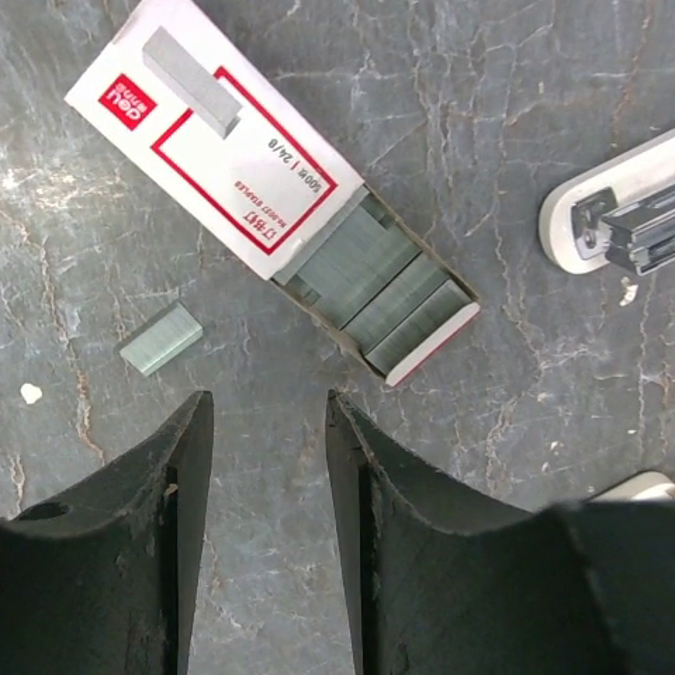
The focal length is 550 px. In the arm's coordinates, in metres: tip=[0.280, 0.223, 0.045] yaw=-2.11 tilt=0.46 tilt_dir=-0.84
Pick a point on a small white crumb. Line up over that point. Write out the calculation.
Small white crumb: pixel (30, 393)
Going straight down, the gripper lands at: (252, 351)
Gap right in the picture ≈ -0.072 m
Gap up in the picture ≈ -0.010 m
Picture right, in the arm's axes = (cos(yaw), sin(yaw)) = (cos(-2.11), sin(-2.11)) = (-0.513, -0.858)
Picture up, in the arm's axes = (-sin(yaw), cos(yaw)) = (0.858, -0.513)
Move = gap right × picture right + gap up × picture up = -0.072 × (-0.513, -0.858) + (-0.010) × (0.858, -0.513) = (0.028, 0.067) m
New position = tip + move = (0.280, 0.223) + (0.028, 0.067) = (0.308, 0.290) m
Distance to move = √(0.028² + 0.067²) = 0.073 m
Lined up before the move (within 0.02 m)? 0.073 ≥ 0.02, so no
